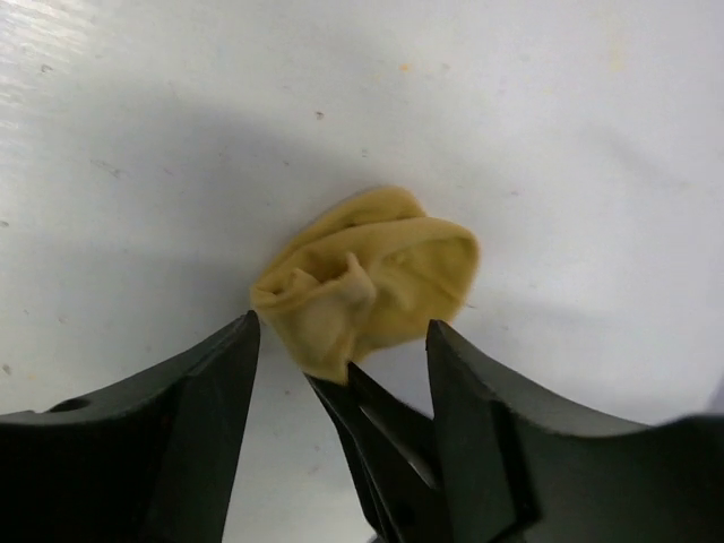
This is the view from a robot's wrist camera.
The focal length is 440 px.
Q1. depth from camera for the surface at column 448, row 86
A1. Somewhere near 19.7 centimeters.

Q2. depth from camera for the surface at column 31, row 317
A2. Somewhere near 14.8 centimeters.

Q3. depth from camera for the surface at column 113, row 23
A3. Somewhere near 13.2 centimeters.

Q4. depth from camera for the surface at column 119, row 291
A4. Somewhere near 15.9 centimeters.

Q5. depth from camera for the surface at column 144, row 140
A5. Somewhere near 14.7 centimeters.

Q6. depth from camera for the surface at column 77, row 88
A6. Somewhere near 13.3 centimeters.

